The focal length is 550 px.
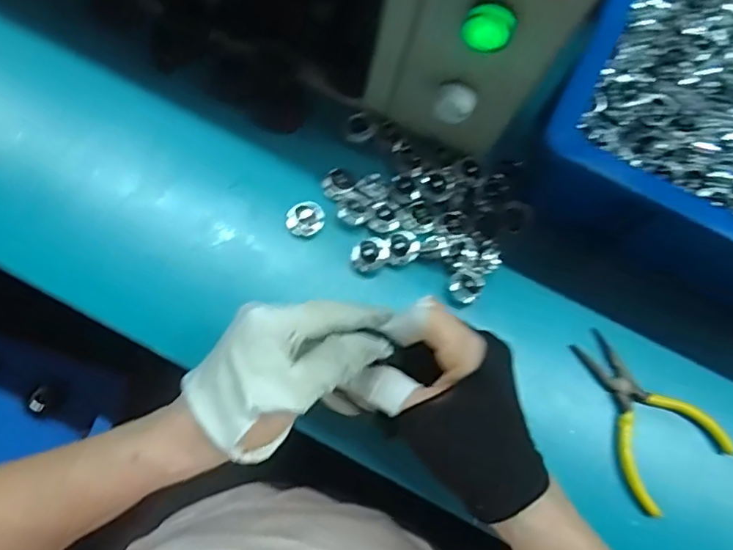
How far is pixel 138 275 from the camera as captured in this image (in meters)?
0.398

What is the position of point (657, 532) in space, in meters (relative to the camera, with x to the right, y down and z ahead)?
(0.200, 0.177, 0.392)

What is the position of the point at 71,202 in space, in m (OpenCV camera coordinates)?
(-0.228, -0.056, 0.410)

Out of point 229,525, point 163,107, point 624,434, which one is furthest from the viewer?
point 163,107

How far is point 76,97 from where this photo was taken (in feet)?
1.418

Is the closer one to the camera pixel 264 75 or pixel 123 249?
pixel 123 249

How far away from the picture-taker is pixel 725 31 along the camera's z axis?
18.37 inches

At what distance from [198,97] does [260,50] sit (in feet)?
0.210

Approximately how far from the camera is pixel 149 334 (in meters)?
0.386

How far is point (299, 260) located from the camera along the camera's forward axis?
0.411 meters

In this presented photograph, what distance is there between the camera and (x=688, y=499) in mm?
398

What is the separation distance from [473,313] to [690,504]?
0.645 ft

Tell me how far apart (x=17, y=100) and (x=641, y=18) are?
1.631ft

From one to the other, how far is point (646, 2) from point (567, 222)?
0.595 feet

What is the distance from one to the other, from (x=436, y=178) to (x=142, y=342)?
251 mm

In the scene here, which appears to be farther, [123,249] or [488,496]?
[123,249]

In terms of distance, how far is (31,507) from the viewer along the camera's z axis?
28.8cm

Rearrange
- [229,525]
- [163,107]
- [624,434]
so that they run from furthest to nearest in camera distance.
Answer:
[163,107]
[624,434]
[229,525]

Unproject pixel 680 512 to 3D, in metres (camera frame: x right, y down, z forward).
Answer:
(0.218, 0.165, 0.396)

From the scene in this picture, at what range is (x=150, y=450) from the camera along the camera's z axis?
0.285 m

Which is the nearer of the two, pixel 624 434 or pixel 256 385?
pixel 256 385

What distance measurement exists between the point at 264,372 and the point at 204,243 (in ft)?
0.496

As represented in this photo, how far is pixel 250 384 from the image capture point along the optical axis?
278 millimetres
